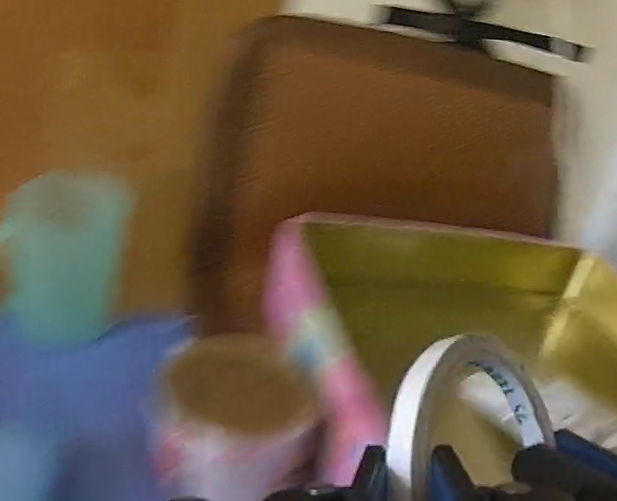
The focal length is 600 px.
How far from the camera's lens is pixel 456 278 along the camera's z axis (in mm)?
494

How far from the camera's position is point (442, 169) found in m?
0.50

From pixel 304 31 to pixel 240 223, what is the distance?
15.3cm

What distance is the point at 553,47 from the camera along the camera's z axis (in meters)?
0.51

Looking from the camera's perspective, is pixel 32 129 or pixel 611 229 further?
pixel 611 229

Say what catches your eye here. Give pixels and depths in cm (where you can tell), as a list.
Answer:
- brown case [388,131]: 46.7 cm
- open pink box [565,316]: 52.4 cm
- white tape roll [444,412]
- patterned round tin [235,420]: 27.3 cm
- green cup [70,260]: 36.0 cm

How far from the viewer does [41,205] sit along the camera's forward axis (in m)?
0.37

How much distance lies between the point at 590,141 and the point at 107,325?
1.615 feet

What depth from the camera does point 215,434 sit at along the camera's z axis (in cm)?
26.3

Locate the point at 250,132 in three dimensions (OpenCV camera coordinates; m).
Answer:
(-0.044, -0.087, 0.437)

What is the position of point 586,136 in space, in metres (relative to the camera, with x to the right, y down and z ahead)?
(0.280, -0.125, 0.566)

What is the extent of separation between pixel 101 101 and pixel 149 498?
0.916 ft

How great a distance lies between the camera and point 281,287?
0.42 m

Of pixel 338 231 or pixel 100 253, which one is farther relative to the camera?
pixel 338 231

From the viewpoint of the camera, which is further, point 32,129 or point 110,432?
point 32,129

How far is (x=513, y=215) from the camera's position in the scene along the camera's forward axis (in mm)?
538

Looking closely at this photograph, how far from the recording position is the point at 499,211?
531 millimetres

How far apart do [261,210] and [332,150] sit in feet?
0.23
